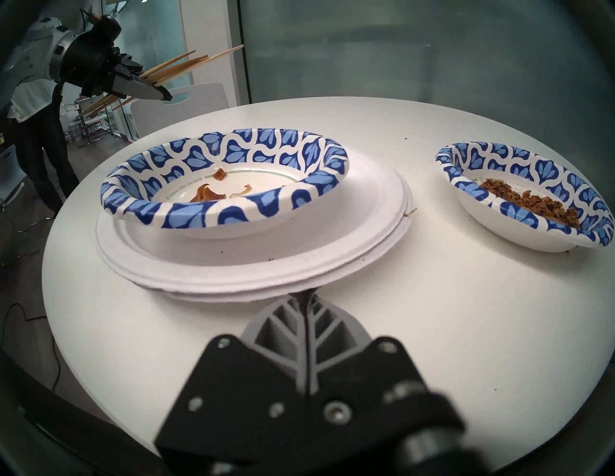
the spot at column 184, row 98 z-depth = 98.0 cm
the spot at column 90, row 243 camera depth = 19.5 cm
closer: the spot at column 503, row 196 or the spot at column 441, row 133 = The spot at column 503, row 196
